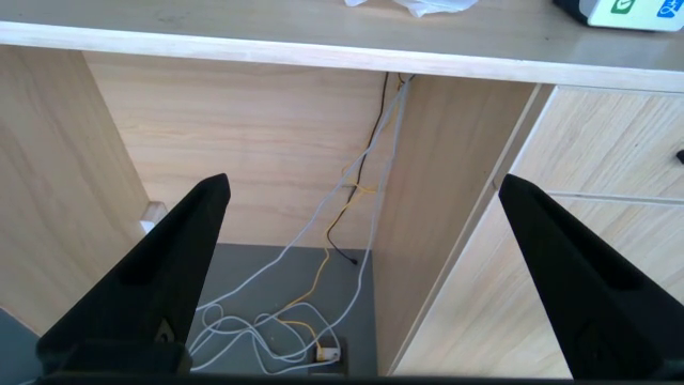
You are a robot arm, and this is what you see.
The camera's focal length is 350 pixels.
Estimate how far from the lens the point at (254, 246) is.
Roughly 128.2 centimetres.
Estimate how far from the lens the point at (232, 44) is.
Roughly 26.3 centimetres.
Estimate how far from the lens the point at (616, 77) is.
Roughly 28.4 centimetres.
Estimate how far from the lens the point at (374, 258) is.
Roughly 120.3 centimetres.
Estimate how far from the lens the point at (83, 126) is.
Roughly 81.8 centimetres.
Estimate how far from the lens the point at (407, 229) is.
Roughly 77.9 centimetres.
